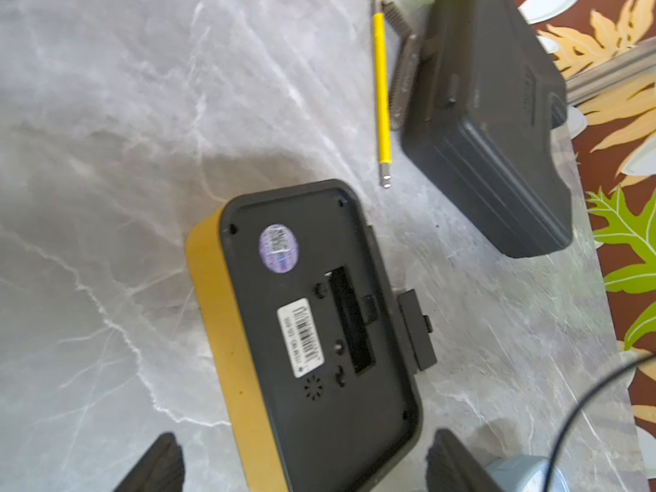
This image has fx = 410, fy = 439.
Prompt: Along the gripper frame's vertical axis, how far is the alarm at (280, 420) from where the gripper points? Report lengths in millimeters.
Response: Down by 66 mm.

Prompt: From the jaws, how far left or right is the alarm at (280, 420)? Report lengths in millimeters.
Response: Left by 11 mm.

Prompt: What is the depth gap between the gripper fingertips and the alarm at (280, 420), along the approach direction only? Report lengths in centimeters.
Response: Approximately 6.3 cm.

